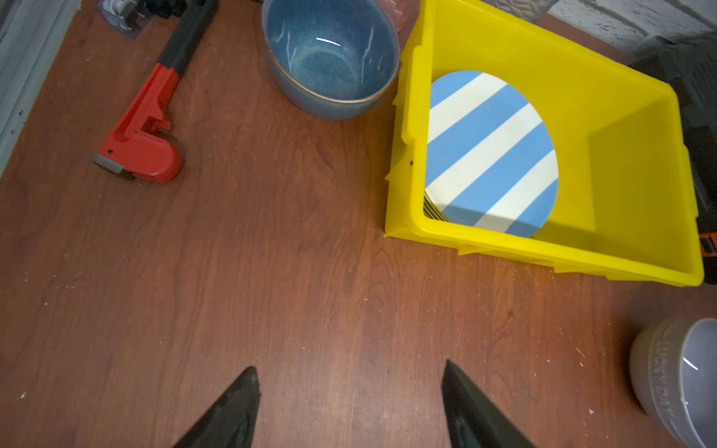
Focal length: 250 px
To line the gripper up with the striped plate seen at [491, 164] in its own frame, it must move 2.2cm up.
In this image, the depth of the striped plate is roughly 29.6cm.
Seen from the wrist camera, the striped plate is offset from the fingertips by 16.7cm to the right.
